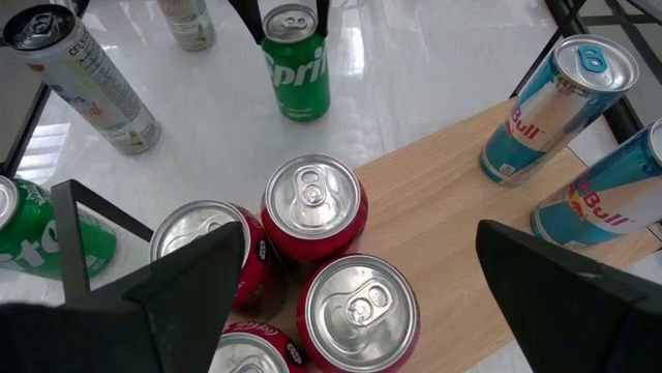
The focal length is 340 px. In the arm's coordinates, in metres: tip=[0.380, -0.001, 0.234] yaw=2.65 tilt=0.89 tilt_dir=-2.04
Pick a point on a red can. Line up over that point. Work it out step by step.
Red can: pixel (357, 311)
Going straight down, the gripper lands at: (354, 294)
Offset right in the image ≈ 0.001 m
Offset up in the image ≈ -0.008 m
Image right, in the arm's axes = (cos(yaw), sin(yaw)) = (cos(2.65), sin(2.65)) = (-0.882, 0.472)
Image up, in the arm's axes = (-sin(yaw), cos(yaw)) = (-0.472, -0.882)
Move = offset right · image right + offset up · image up = 0.001 · (-0.882, 0.472) + (-0.008) · (-0.472, -0.882) = (0.003, 0.008) m
New position = tip + move = (0.380, -0.001) + (0.003, 0.008) = (0.383, 0.007) m
Length of the move = √(0.003² + 0.008²) = 0.009 m
Already lined up (within 0.02 m)? 0.009 < 0.02, so yes
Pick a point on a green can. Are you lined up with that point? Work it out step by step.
Green can: pixel (293, 45)
Going straight down, the gripper lands at: (354, 294)
Offset right in the image ≈ -0.047 m
Offset up in the image ≈ 0.226 m
Image right, in the arm's axes = (cos(yaw), sin(yaw)) = (cos(2.65), sin(2.65)) = (-0.882, 0.472)
Image up, in the arm's axes = (-sin(yaw), cos(yaw)) = (-0.472, -0.882)
Move = offset right · image right + offset up · image up = -0.047 · (-0.882, 0.472) + 0.226 · (-0.472, -0.882) = (-0.065, -0.222) m
New position = tip + move = (0.380, -0.001) + (-0.065, -0.222) = (0.315, -0.223) m
Length of the move = √((-0.065)² + (-0.222)²) = 0.231 m
Lined up (within 0.02 m)? 0.231 ≥ 0.02, so no
